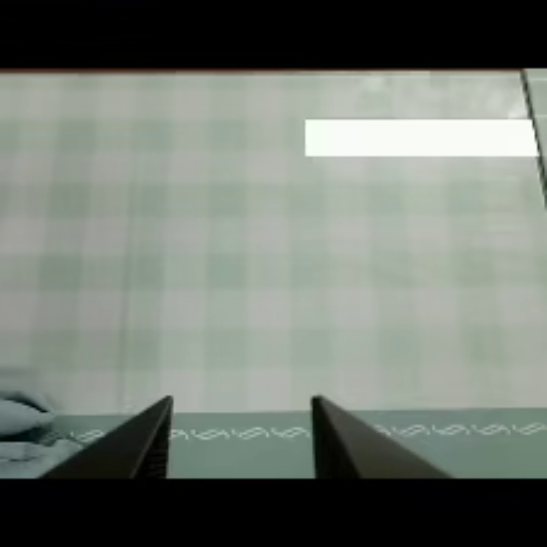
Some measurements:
1. Report the depth value at point [228, 340]. In cm, please. Digits only.
52.0
2. Using depth, how far is point [152, 262] from point [521, 338] (cm)? Digits only.
35.3
3. Is it more than 130 centimetres from the camera to point [521, 338]? (Y/N)
N.
4. Is point [531, 201] nearer than 120 centimetres to the camera or not? (Y/N)
Y.
